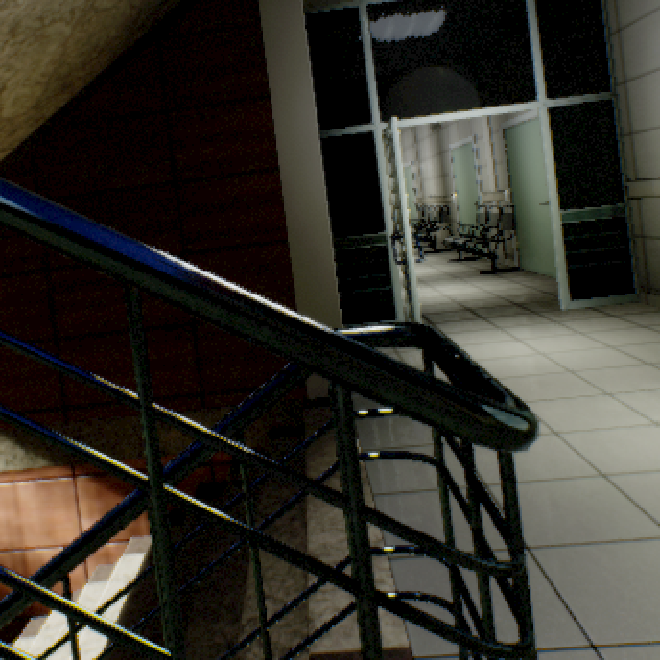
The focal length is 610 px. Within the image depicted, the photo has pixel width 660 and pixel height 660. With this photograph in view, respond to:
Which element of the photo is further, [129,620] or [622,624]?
[129,620]

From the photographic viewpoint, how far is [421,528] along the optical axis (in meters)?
2.67

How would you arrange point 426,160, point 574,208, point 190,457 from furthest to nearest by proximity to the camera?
point 426,160
point 574,208
point 190,457

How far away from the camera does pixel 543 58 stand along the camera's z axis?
5940mm

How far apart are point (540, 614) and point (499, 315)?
456cm

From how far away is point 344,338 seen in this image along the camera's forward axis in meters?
0.87

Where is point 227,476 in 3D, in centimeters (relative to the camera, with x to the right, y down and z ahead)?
(-75, 100, 452)

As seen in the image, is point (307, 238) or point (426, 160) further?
point (426, 160)

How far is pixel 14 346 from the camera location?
85 centimetres

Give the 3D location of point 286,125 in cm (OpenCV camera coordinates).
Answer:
(-30, -140, 402)

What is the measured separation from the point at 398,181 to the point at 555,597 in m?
3.62

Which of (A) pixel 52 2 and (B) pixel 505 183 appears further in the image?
(B) pixel 505 183

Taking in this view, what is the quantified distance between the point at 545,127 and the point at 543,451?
3.92m

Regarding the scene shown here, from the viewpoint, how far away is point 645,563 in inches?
93.4

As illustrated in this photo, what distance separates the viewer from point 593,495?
2834mm

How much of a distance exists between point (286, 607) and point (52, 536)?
3.39 metres

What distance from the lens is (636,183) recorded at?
19.6 feet

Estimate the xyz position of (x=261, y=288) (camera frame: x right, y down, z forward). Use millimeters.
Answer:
(-486, -307, 4268)

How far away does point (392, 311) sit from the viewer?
20.9ft

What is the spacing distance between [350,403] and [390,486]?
88.4 inches

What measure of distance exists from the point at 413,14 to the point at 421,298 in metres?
3.46

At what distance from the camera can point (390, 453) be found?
1764mm

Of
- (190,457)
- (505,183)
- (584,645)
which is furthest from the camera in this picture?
(505,183)
